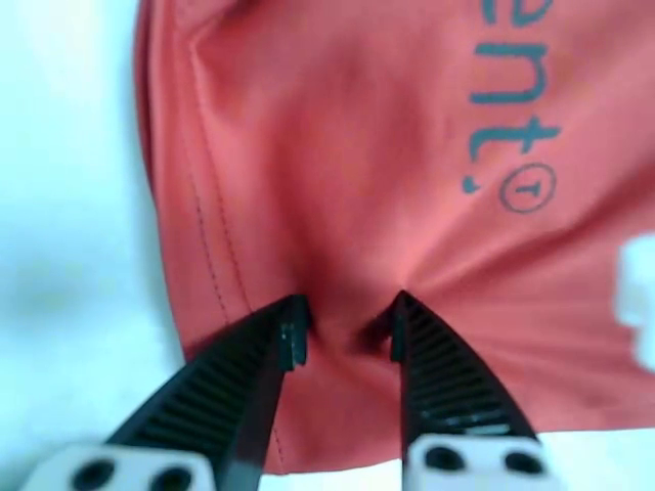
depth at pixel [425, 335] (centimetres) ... 11
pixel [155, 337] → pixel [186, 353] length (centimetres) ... 1
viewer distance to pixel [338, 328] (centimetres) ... 13
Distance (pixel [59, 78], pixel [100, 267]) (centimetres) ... 4
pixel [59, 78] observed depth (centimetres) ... 9
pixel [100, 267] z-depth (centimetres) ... 11
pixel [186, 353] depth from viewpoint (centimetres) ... 12
